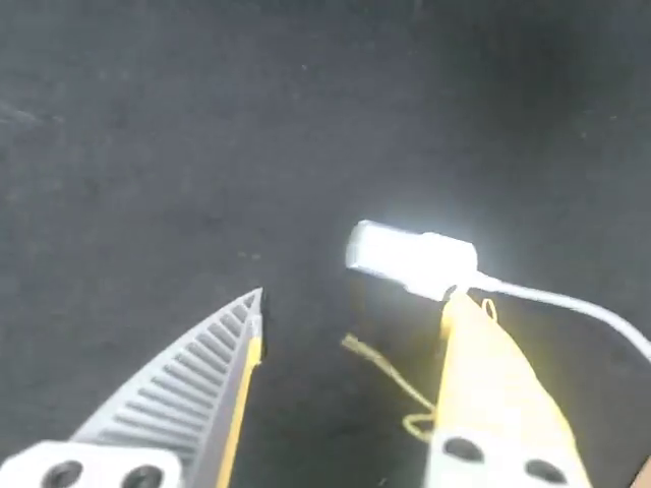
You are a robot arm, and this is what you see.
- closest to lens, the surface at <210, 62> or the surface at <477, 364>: surface at <477, 364>
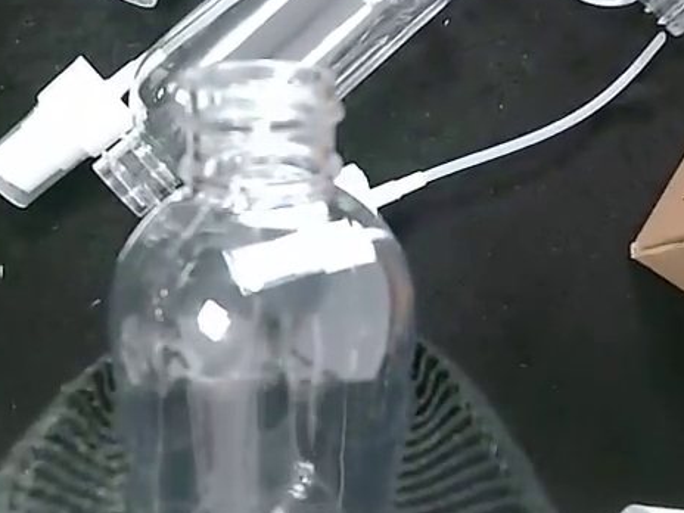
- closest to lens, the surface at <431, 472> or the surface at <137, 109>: surface at <431, 472>
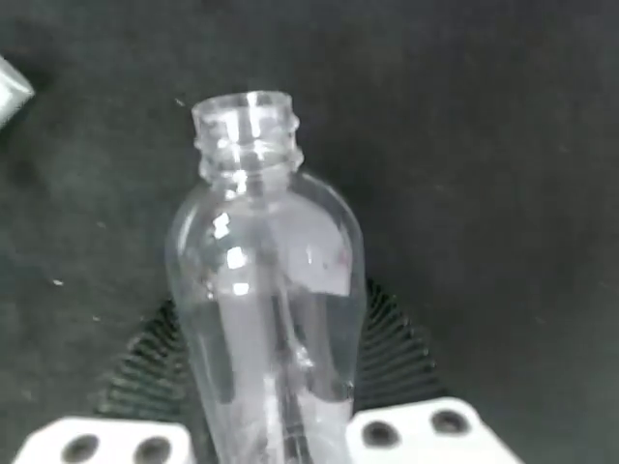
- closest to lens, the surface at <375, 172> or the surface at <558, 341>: surface at <375, 172>
